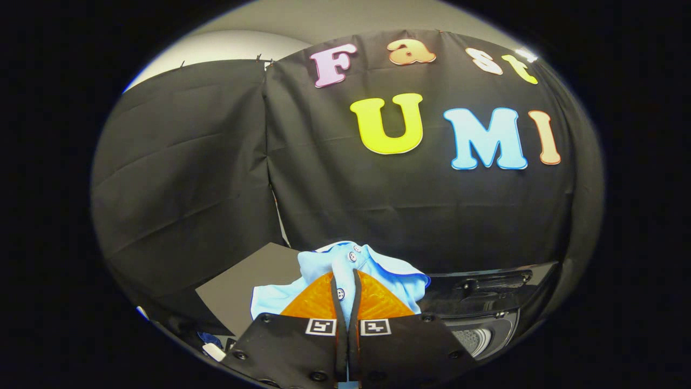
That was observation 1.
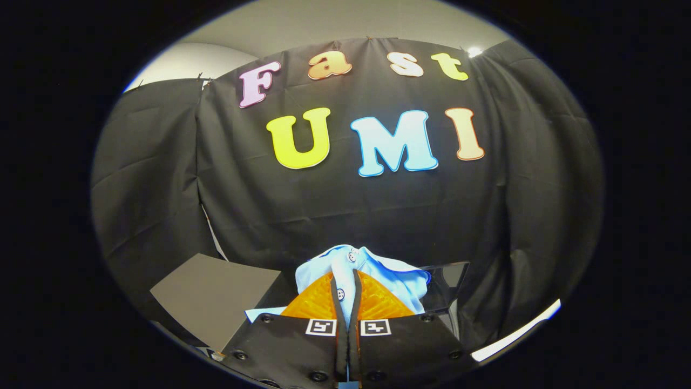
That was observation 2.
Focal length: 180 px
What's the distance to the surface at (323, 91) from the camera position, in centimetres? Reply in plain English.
Depth: 68.7 cm.
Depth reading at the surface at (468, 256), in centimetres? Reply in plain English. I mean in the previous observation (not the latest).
About 71.2 cm from the camera.
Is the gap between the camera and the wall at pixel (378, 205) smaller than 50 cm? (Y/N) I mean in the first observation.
N
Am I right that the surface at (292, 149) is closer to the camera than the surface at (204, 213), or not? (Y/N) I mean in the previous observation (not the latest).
N
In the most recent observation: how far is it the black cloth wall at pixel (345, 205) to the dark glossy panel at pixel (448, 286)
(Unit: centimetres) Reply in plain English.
Approximately 60.8 cm.
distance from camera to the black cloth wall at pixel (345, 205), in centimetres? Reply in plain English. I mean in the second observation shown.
The black cloth wall at pixel (345, 205) sits about 82.9 cm away.
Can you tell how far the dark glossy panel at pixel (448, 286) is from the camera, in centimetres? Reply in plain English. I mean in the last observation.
Looks like 30.3 cm.
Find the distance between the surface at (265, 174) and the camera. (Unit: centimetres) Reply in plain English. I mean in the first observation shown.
About 82.2 cm from the camera.
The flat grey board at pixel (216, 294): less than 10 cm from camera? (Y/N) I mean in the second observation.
N
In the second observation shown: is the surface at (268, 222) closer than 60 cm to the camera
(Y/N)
N
